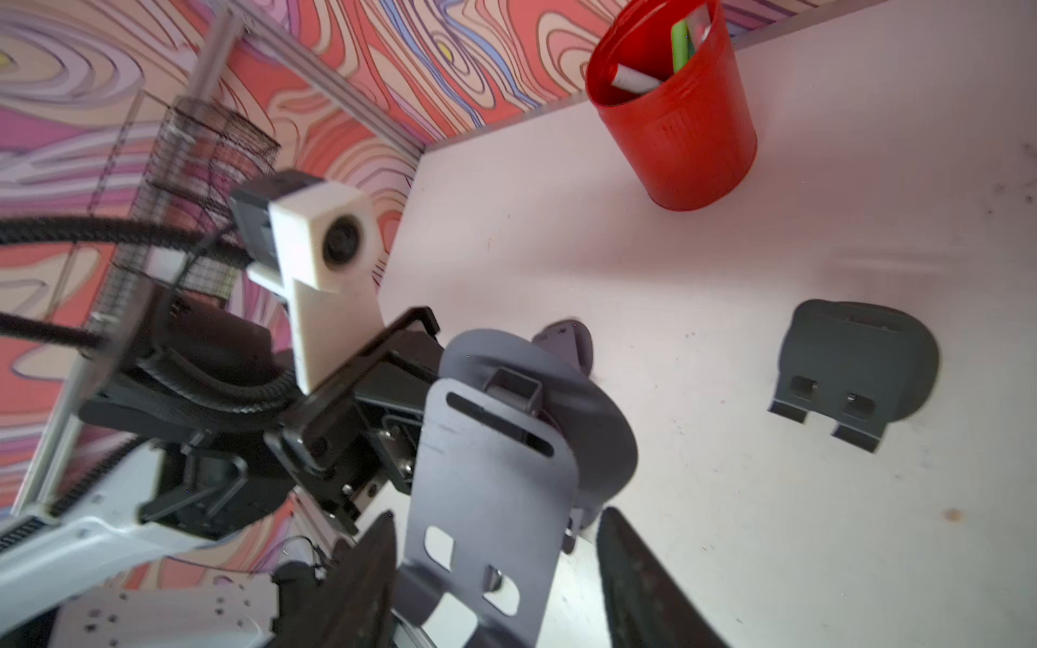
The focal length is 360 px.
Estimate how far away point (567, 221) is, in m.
0.49
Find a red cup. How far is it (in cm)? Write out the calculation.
Pixel: (682, 131)
Edges: (602, 120), (741, 84)
Apparent size = √((741 − 602)² + (120 − 84)²) = 144 px
Real size ≈ 11.6 cm
Distance from the camera = focal length × real size ÷ apparent size = 360 × 11.6 ÷ 144 = 29.0 cm
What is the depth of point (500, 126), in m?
0.67
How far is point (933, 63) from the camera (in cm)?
28.7
